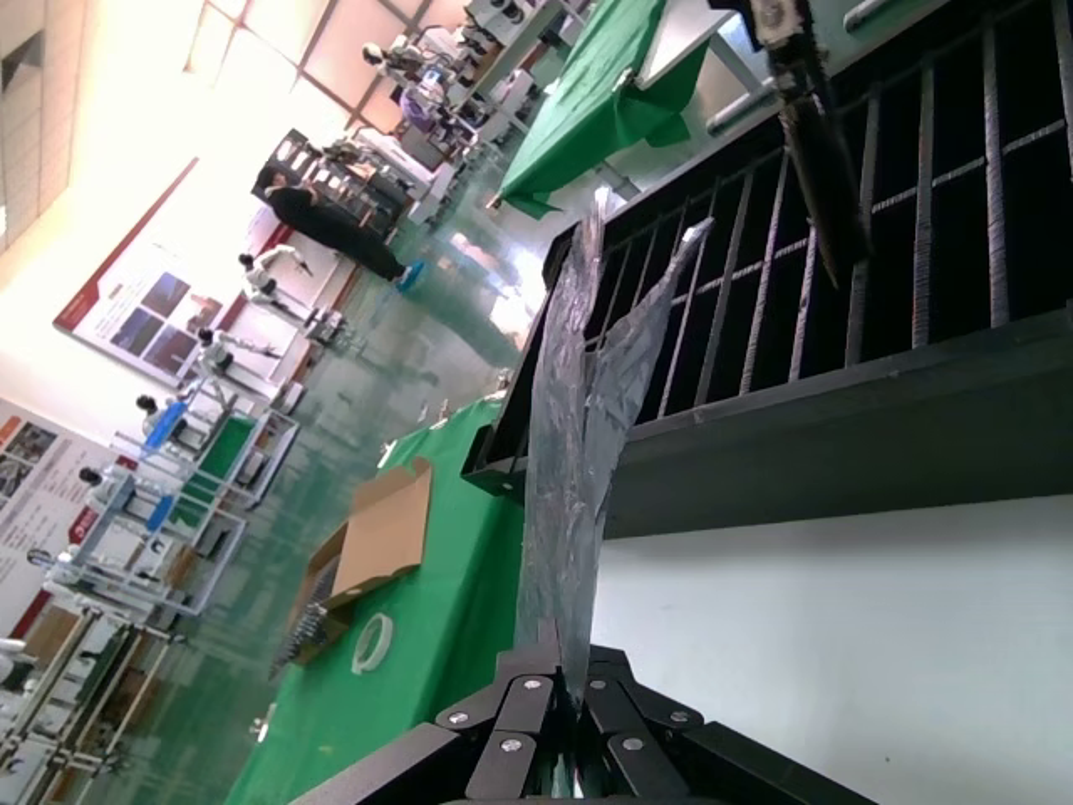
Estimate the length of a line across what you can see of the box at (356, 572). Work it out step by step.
Physical size ≈ 44.0 cm
Edges: (296, 663), (430, 464)
Size in pixels = √((430 - 296)² + (663 - 464)²) = 240 px
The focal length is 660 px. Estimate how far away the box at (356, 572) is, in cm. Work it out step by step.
Distance from the camera = focal length × physical size / size in pixels = 660 × 44.0 / 240 = 121.0 cm
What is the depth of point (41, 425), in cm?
645.1
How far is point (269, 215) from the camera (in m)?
7.74
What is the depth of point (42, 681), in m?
5.28
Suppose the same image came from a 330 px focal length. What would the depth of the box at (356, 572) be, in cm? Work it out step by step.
Distance from the camera = focal length × physical size / size in pixels = 330 × 44.0 / 240 = 60.5 cm
